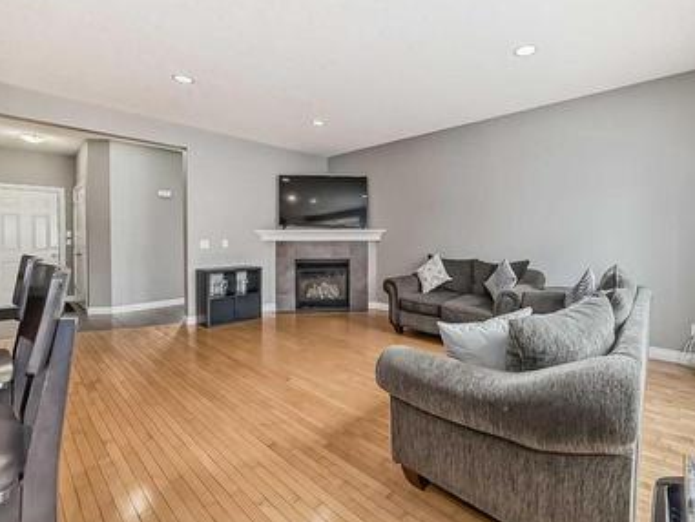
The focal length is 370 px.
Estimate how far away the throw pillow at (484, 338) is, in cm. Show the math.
Endpoints: (437, 326), (532, 311)
True span ≈ 40.0 cm
Apparent span = √((532 - 437)² + (326 - 311)²) = 96 px
Distance from the camera = focal length · true span / apparent span = 370 · 40.0 / 96 = 154.2 cm
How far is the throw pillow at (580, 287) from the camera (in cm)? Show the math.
Endpoints: (593, 271), (564, 306)
True span ≈ 33.8 cm
Apparent span = √((593 - 564)² + (306 - 271)²) = 45 px
Distance from the camera = focal length · true span / apparent span = 370 · 33.8 / 45 = 277.9 cm
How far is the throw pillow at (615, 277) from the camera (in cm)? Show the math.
Endpoints: (597, 285), (634, 285)
True span ≈ 24.5 cm
Apparent span = 634 - 597 = 37 px
Distance from the camera = focal length · true span / apparent span = 370 · 24.5 / 37 = 245.0 cm
